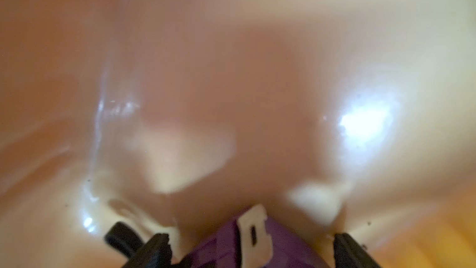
What left-right shift would put the TCP in line with the purple tape measure at column 290, row 267?
=> 0.014m to the right
